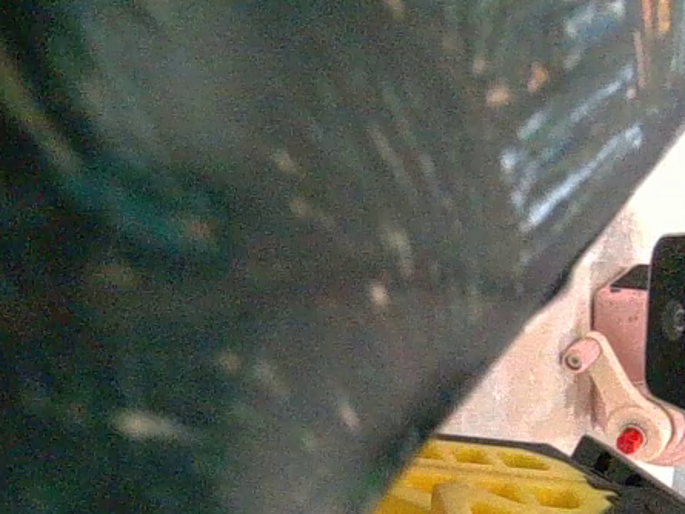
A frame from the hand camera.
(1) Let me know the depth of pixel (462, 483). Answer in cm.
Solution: 8.6 cm
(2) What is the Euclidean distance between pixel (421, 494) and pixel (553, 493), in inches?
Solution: 1.1 in
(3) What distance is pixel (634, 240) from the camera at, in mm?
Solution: 336 mm
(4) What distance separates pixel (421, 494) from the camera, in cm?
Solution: 11.2 cm
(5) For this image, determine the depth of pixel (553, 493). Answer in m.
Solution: 0.119 m
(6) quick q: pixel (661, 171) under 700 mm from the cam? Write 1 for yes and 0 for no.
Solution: 1
